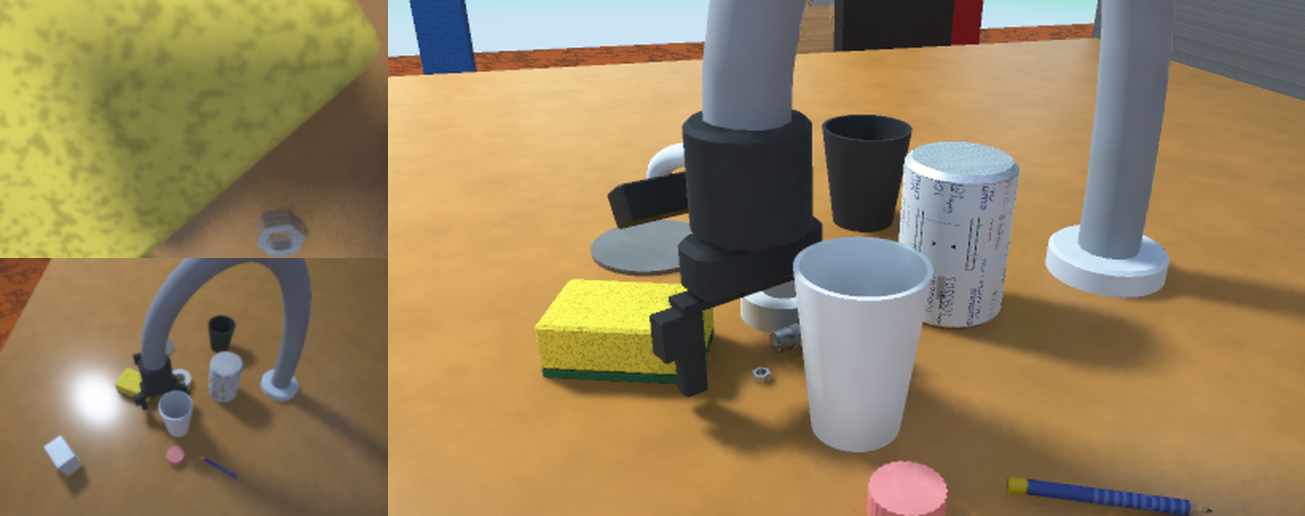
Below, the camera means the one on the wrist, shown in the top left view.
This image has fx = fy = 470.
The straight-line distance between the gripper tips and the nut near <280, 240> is 1.0 centimeters.
